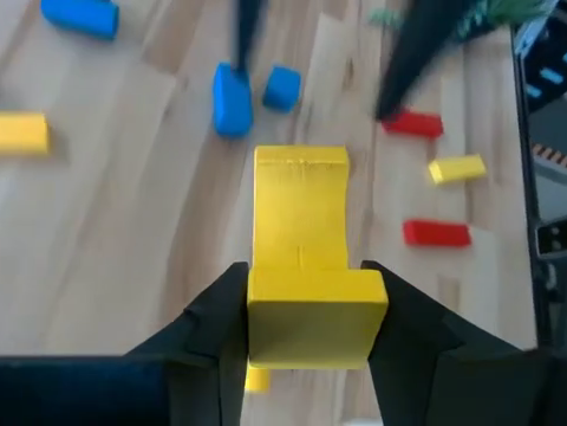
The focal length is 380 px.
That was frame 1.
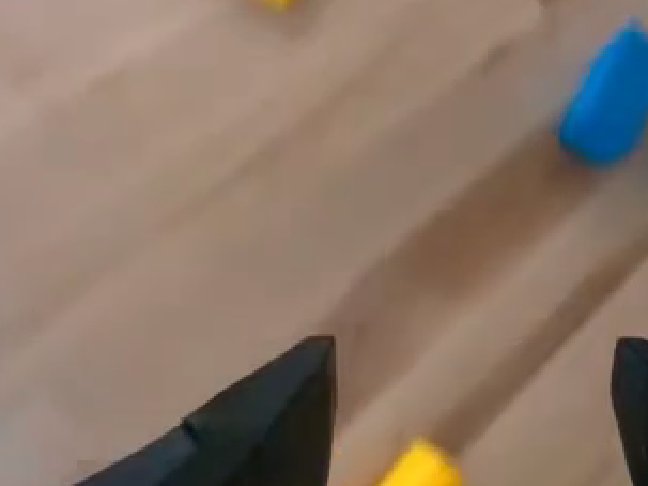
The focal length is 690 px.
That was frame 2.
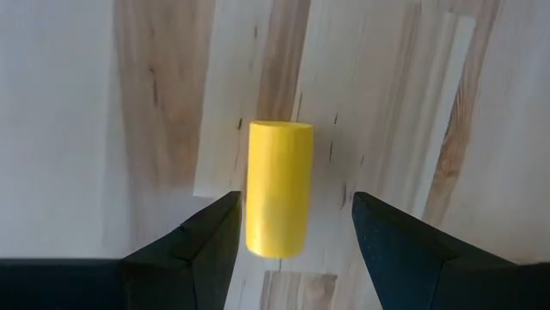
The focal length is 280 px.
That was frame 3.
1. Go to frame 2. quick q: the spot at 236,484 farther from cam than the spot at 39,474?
No.
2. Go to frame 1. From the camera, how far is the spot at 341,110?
443mm.
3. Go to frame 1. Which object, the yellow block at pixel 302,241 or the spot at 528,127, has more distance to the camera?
The spot at 528,127.
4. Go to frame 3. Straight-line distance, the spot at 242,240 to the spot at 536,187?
183mm.
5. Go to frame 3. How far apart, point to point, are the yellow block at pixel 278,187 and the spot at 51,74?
116mm.
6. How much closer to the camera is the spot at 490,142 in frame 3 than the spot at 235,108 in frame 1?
196mm.
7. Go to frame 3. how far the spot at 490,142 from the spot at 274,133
133mm.
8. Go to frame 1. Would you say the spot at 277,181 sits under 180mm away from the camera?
Yes.
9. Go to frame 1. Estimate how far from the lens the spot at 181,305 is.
311mm.
